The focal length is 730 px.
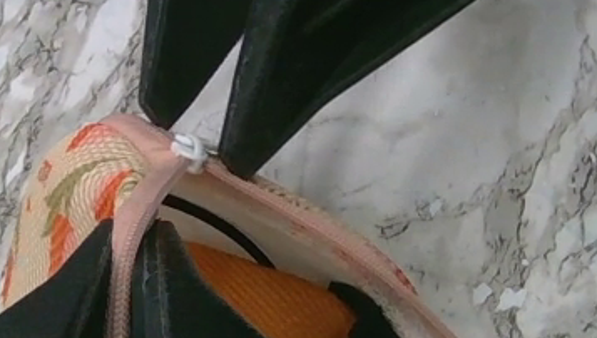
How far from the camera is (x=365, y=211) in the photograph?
31.0 centimetres

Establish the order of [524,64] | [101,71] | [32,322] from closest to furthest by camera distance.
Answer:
[32,322]
[524,64]
[101,71]

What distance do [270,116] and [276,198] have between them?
0.022 metres

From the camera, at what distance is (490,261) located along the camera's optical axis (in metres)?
0.297

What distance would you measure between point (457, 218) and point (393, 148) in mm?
39

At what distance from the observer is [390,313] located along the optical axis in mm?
180

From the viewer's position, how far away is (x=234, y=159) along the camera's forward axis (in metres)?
0.174

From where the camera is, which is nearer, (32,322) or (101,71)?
(32,322)

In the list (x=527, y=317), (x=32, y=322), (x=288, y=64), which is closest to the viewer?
(x=32, y=322)

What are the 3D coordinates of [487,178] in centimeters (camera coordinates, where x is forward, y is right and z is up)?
(31.0, 7.4, -0.3)

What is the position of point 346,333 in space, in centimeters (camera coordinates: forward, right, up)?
(18.3, 1.1, -4.0)

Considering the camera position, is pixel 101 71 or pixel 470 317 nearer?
pixel 470 317

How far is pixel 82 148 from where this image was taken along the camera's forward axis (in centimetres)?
18.5

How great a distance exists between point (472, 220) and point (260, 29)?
170 millimetres

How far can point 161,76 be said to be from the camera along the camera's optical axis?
0.605 ft

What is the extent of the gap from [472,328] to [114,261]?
20.2 cm

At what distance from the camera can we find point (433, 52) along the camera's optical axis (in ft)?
1.091

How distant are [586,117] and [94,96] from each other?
8.54 inches

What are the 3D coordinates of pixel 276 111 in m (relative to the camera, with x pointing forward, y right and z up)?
(0.173, -0.006, 0.014)

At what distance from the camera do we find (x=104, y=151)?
0.586 ft

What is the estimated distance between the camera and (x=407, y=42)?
187mm

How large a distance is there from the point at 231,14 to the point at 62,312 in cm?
11.9

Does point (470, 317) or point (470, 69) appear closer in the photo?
point (470, 317)
